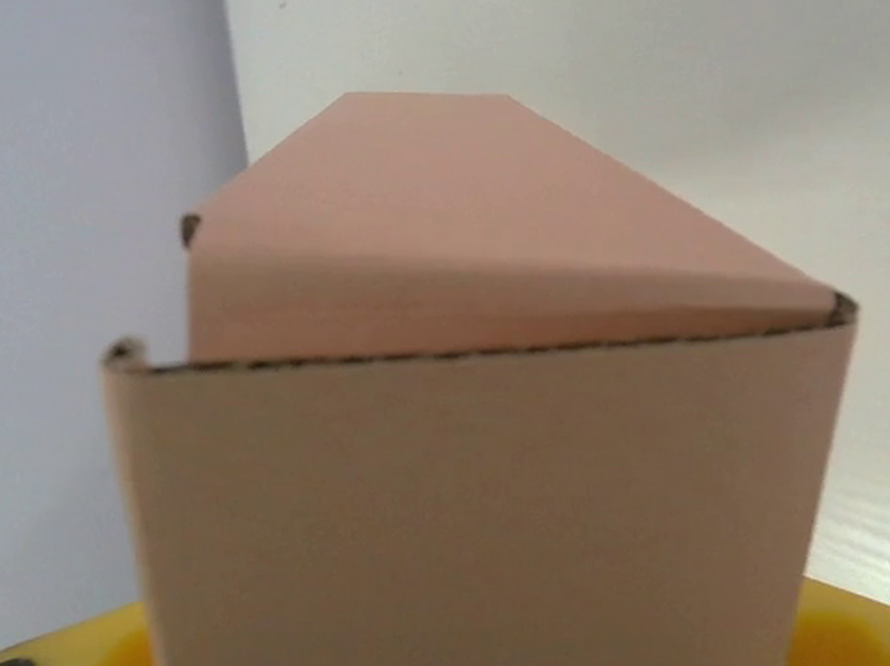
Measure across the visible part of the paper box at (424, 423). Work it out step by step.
True size ≈ 4.9 cm
Edges: (111, 423), (834, 423)
Apparent size = 834 - 111 = 723 px
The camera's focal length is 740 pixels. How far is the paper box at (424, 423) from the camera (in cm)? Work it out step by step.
Depth = focal length * true size / apparent size = 740 * 4.9 / 723 = 5.0 cm
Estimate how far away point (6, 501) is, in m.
0.623
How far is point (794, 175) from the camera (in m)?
0.231
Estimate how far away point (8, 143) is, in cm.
61.7
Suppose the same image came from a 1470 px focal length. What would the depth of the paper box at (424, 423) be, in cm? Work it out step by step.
Depth = focal length * true size / apparent size = 1470 * 4.9 / 723 = 10.0 cm
